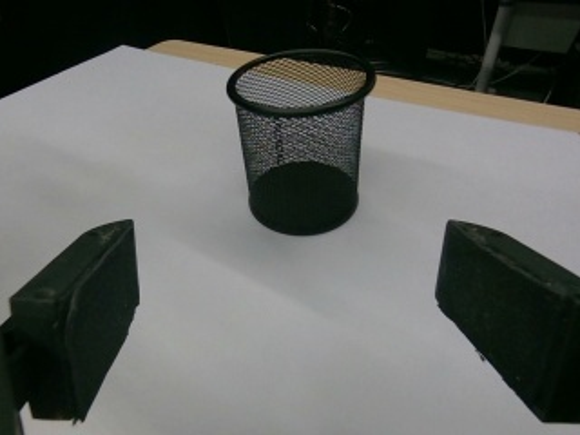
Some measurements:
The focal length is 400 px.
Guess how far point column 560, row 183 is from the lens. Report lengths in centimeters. 30.6 centimeters.
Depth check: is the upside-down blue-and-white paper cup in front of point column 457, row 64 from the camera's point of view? Not in view.
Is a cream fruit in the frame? Nope.
